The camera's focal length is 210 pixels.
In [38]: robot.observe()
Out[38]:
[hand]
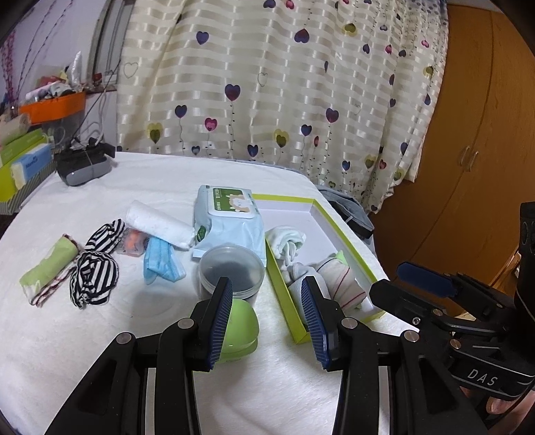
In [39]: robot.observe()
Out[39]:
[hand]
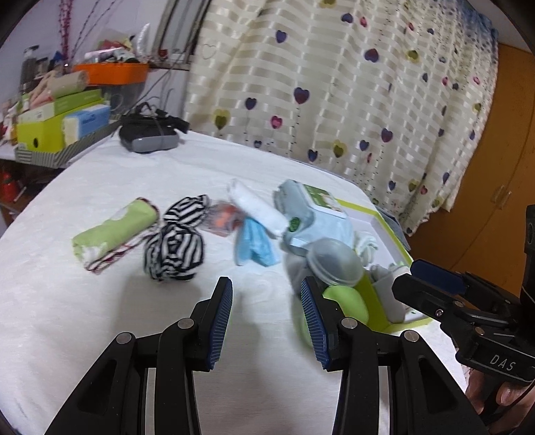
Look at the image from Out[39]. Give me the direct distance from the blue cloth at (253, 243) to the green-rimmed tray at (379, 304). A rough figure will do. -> Approximately 17 centimeters.
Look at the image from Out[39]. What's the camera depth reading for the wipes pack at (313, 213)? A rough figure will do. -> Approximately 28 centimeters.
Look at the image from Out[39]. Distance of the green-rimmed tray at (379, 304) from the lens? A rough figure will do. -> Approximately 22 centimeters.
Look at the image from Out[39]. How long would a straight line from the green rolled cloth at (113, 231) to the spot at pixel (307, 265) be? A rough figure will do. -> Approximately 21 centimeters.
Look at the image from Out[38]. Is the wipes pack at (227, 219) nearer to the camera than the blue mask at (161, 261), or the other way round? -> The blue mask.
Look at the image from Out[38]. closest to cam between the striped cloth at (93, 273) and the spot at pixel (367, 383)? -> The spot at pixel (367, 383).
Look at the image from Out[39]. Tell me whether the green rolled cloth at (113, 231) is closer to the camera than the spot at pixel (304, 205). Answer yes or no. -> Yes.
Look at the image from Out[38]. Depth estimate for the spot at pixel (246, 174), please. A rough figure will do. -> Approximately 55 centimeters.
